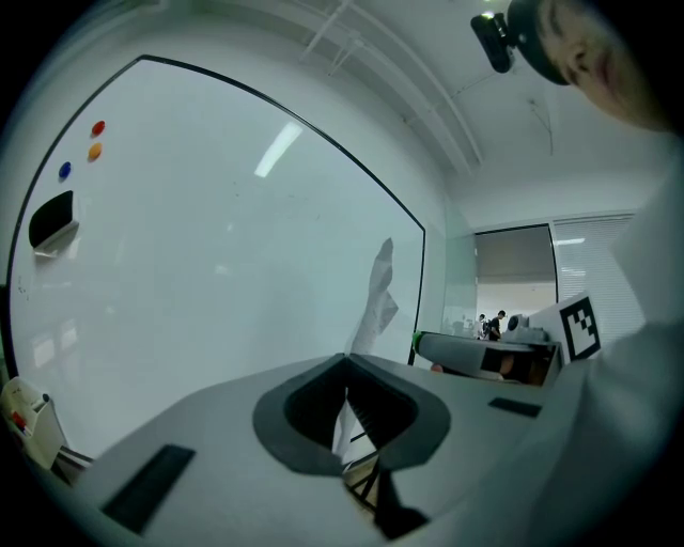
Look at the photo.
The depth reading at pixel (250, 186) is 251 millimetres.
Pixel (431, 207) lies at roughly 1589 millimetres from the camera.
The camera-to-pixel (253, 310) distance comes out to 255 millimetres.
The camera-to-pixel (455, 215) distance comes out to 1261 millimetres.
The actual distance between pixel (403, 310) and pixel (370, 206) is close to 392 millimetres.
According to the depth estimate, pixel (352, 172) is 418 millimetres from the camera.
